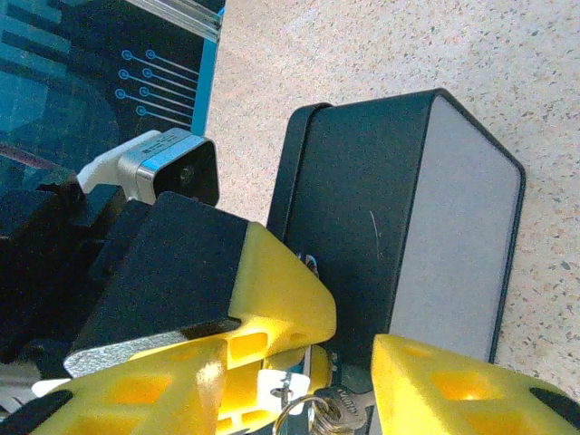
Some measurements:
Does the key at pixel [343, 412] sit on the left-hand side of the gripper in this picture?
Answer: Nope.
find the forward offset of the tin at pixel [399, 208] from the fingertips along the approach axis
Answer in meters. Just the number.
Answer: 0.048
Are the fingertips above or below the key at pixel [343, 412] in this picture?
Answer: Above.
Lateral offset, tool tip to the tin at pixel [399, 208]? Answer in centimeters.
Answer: right 3.7
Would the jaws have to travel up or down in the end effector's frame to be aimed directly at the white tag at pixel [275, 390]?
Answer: down
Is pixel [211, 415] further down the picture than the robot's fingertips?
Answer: Yep.
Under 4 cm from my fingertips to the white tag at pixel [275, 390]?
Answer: Yep.
